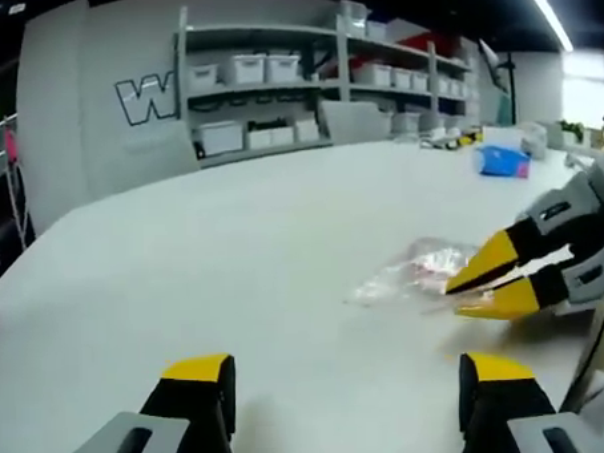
**Question:** Determine the distance from the white table at (x=248, y=249) to pixel (x=369, y=375). Report lengths in centimeters. Number only.
**Answer:** 20.7

**Question:** Determine the distance from pixel (x=151, y=60) to pixel (x=431, y=148). Report lengths in centimeters. Number only.
**Answer:** 259.7

**Question:** Determine the distance from pixel (x=470, y=116) to pixel (x=237, y=168). Report lengths in centimeters. Number only.
**Answer:** 421.9

**Question:** Determine the distance from pixel (x=224, y=19) to pixel (x=387, y=359). Report lengths in centimeters. Number only.
**Answer:** 324.7

